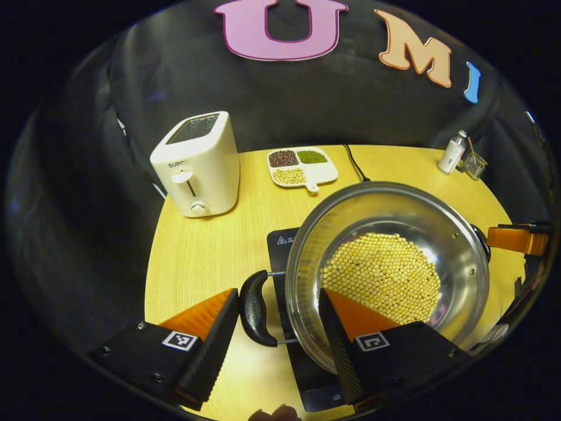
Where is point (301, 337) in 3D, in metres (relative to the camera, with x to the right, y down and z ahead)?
(0.016, 0.108, 0.110)

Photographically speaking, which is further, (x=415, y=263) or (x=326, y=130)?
(x=326, y=130)

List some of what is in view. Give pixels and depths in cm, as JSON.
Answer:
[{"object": "black side handle", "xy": [256, 309], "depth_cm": 12.5}, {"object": "pot", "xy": [388, 275], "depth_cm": 19.1}, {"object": "induction cooktop", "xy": [295, 348], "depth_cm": 15.6}]

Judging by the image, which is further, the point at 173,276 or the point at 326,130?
the point at 326,130

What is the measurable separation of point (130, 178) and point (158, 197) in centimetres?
13.6

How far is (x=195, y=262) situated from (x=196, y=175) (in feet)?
0.519

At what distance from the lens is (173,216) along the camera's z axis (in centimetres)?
33.6

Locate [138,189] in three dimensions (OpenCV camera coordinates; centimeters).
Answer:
(-42.9, -7.6, 44.3)

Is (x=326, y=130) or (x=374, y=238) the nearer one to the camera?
(x=374, y=238)

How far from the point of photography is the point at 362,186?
0.198m

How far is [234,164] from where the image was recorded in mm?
368

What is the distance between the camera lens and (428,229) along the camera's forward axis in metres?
0.200

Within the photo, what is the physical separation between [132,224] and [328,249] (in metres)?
0.550

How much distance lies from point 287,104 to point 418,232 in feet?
1.350

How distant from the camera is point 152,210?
1.679ft

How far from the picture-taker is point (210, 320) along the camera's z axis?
0.297ft

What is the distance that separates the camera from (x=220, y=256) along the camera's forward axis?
0.283 meters

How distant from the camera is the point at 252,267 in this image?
271 mm
